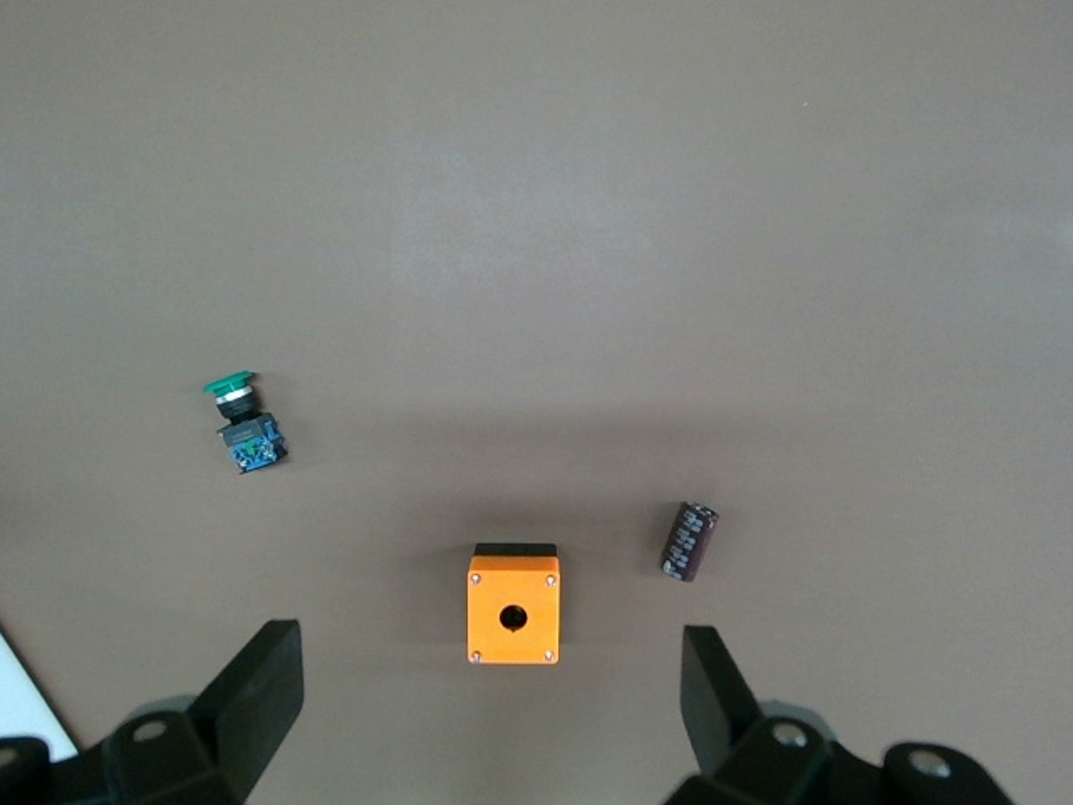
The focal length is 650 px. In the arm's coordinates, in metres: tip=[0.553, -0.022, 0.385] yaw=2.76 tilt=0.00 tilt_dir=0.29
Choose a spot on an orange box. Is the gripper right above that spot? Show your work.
Orange box: pixel (515, 579)
Going straight down, the gripper lands at: (524, 422)
Error right in the picture ≈ -0.008 m
Error up in the picture ≈ -0.117 m
Picture right, in the arm's axes = (cos(yaw), sin(yaw)) = (cos(2.76), sin(2.76)) = (-0.928, 0.372)
Picture up, in the arm's axes = (-sin(yaw), cos(yaw)) = (-0.372, -0.928)
Move = error right · picture right + error up · picture up = -0.008 · (-0.928, 0.372) + (-0.117) · (-0.372, -0.928) = (0.051, 0.106) m
New position = tip + move = (0.553, -0.022) + (0.051, 0.106) = (0.604, 0.084) m
Length of the move = √(0.051² + 0.106²) = 0.118 m
Lined up (within 0.02 m)? 0.118 ≥ 0.02, so no
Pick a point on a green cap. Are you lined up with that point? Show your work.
Green cap: pixel (228, 384)
Going straight down, the gripper lands at: (524, 422)
Error right in the picture ≈ -0.233 m
Error up in the picture ≈ 0.037 m
Picture right, in the arm's axes = (cos(yaw), sin(yaw)) = (cos(2.76), sin(2.76)) = (-0.928, 0.372)
Picture up, in the arm's axes = (-sin(yaw), cos(yaw)) = (-0.372, -0.928)
Move = error right · picture right + error up · picture up = -0.233 · (-0.928, 0.372) + 0.037 · (-0.372, -0.928) = (0.202, -0.121) m
New position = tip + move = (0.553, -0.022) + (0.202, -0.121) = (0.755, -0.143) m
Length of the move = √(0.202² + (-0.121)²) = 0.235 m
Lined up (within 0.02 m)? 0.235 ≥ 0.02, so no
